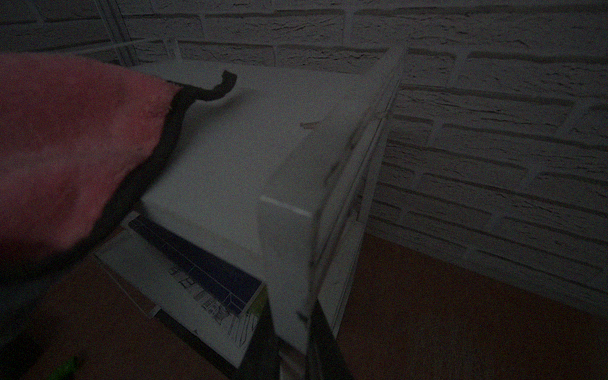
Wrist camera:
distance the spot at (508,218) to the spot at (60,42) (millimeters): 1003
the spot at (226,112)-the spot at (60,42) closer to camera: spot at (226,112)
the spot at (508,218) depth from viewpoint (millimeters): 385
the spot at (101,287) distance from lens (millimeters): 428
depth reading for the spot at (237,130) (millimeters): 118
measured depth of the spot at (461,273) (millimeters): 422
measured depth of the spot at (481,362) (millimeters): 318
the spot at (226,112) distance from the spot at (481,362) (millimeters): 469
